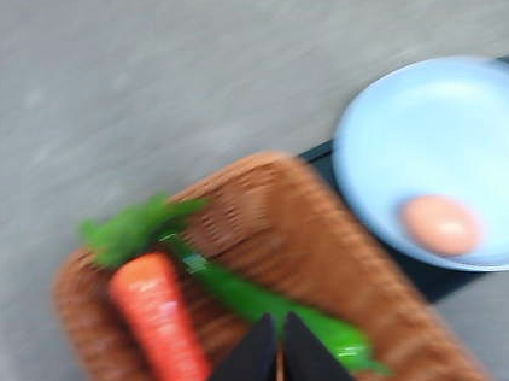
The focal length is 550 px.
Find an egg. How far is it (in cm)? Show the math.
Pixel: (444, 226)
Endpoints: (403, 206), (478, 243)
Size in pixels = sqrt((478 - 403)**2 + (243 - 206)**2) = 84 px
Actual size ~ 6.3 cm
Distance from the camera = focal length * actual size / size in pixels = 550 * 6.3 / 84 = 41.2 cm
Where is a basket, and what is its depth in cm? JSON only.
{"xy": [275, 224], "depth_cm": 44.2}
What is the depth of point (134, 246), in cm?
37.7
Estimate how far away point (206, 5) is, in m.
0.602
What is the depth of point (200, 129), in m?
0.515
